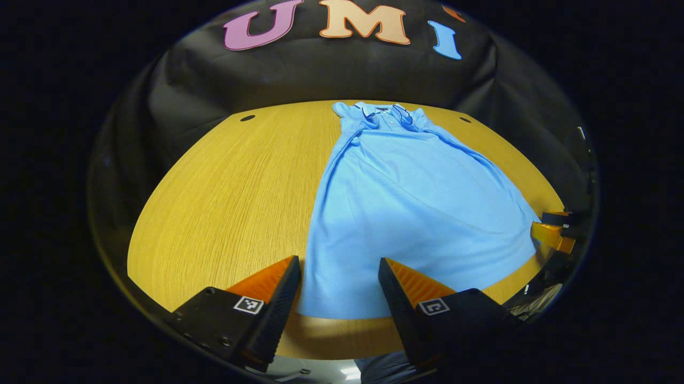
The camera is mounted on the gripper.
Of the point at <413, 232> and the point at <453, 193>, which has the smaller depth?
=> point at <413, 232>
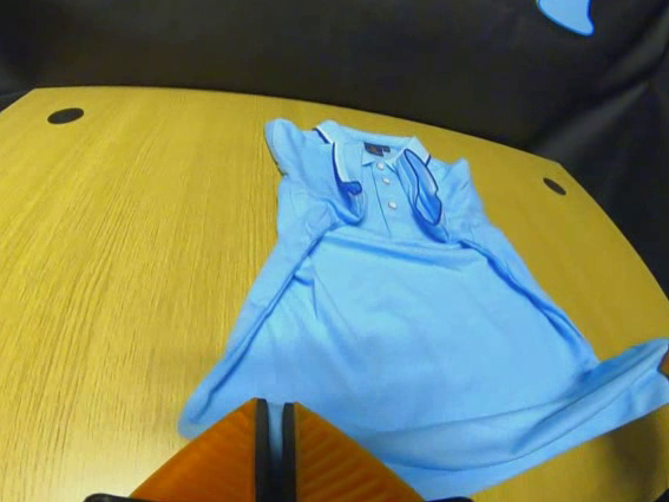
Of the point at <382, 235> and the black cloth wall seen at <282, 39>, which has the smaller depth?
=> point at <382, 235>
